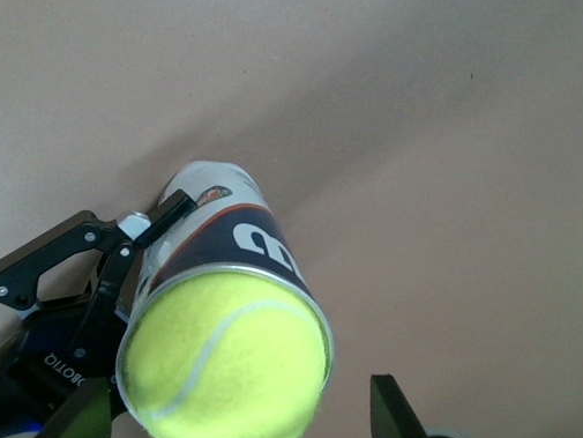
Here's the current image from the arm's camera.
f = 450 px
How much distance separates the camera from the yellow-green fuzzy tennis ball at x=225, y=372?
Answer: About 13.6 centimetres.
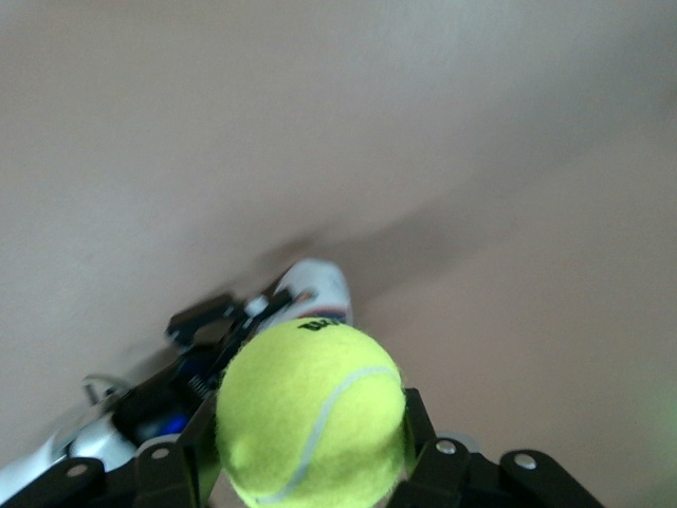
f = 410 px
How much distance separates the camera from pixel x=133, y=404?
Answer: About 31.5 centimetres.
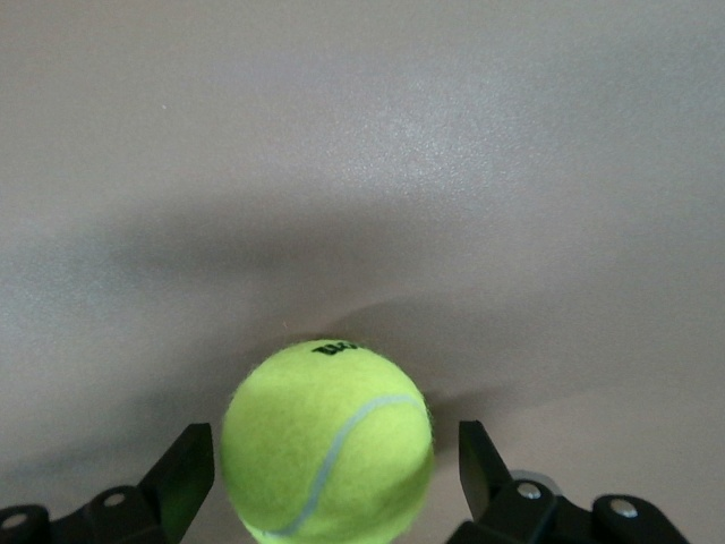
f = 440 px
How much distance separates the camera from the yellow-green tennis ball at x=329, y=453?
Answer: About 11.9 centimetres.
